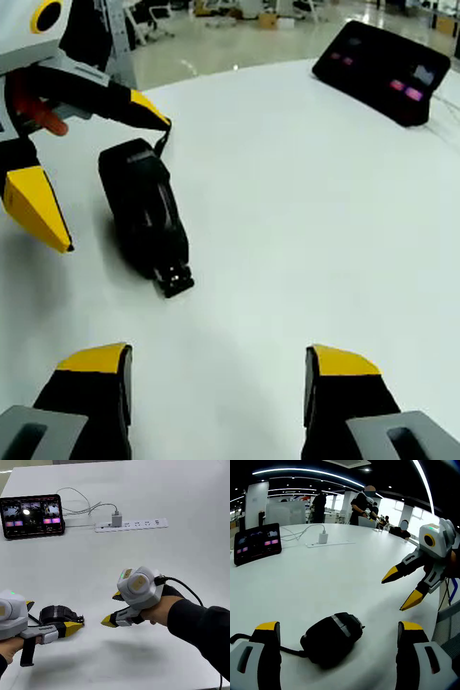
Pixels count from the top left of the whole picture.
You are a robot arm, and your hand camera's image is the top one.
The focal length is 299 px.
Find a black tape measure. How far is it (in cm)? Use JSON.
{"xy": [141, 207], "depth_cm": 20.2}
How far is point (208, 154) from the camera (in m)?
0.336
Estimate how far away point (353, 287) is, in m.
0.204
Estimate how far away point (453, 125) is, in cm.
38.0
